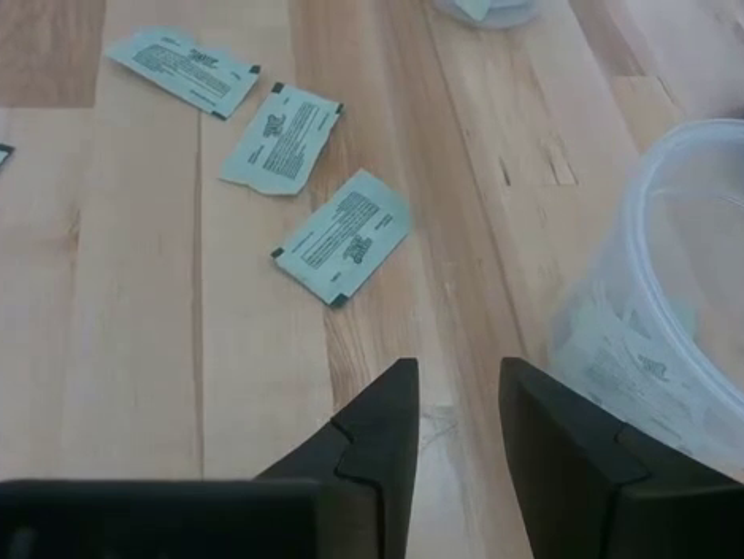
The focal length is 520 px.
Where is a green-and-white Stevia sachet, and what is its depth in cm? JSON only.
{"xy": [192, 70], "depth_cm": 23.9}
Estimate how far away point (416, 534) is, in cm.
17.0
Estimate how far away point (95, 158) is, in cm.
21.0
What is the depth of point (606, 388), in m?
0.165
